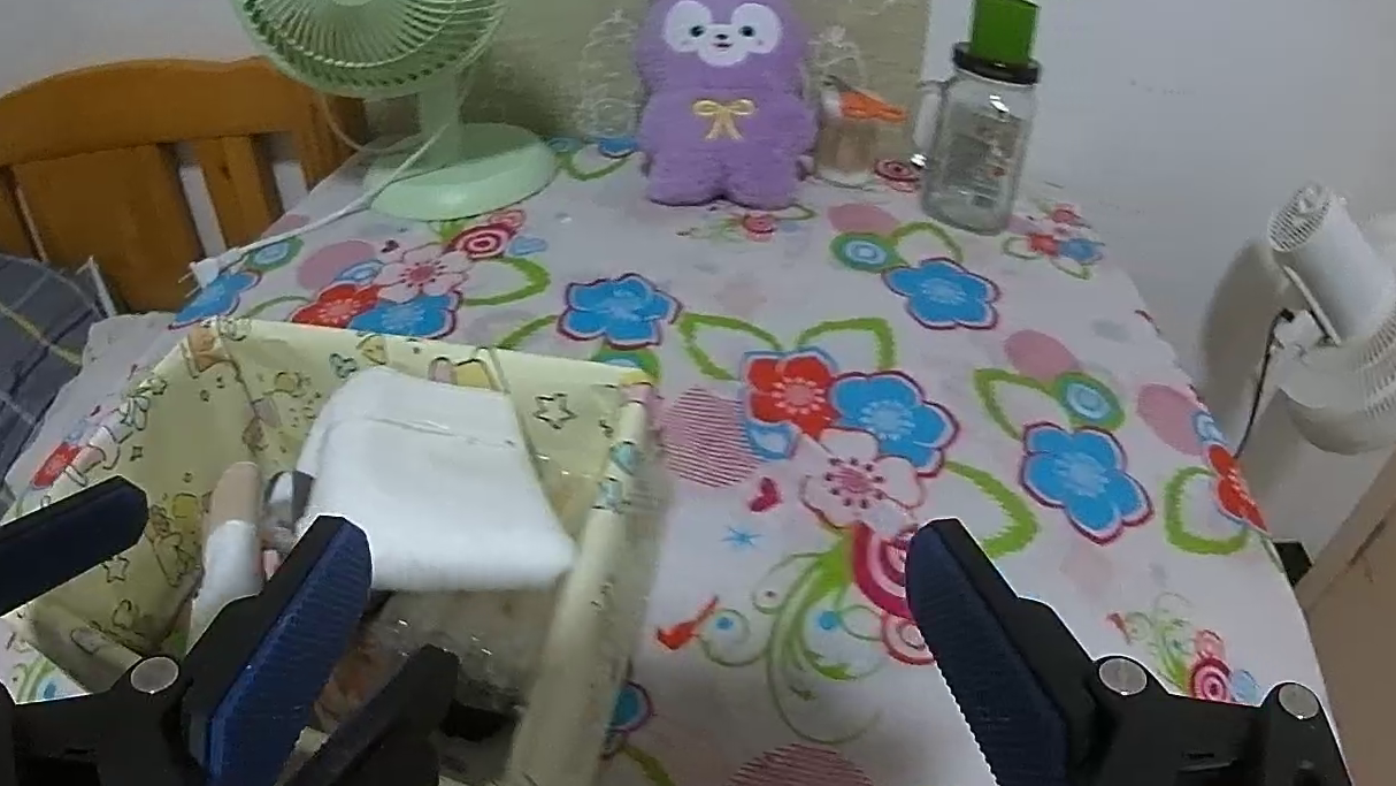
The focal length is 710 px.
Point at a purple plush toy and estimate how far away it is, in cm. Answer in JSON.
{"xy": [728, 84], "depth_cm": 51.9}
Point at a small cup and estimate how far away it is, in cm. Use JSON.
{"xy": [849, 142], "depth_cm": 56.7}
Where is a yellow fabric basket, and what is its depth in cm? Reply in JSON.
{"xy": [600, 556], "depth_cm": 18.1}
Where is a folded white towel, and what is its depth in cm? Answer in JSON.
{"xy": [434, 481], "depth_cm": 18.8}
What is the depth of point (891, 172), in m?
0.615
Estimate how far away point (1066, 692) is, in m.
0.065
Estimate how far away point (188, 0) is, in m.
0.629
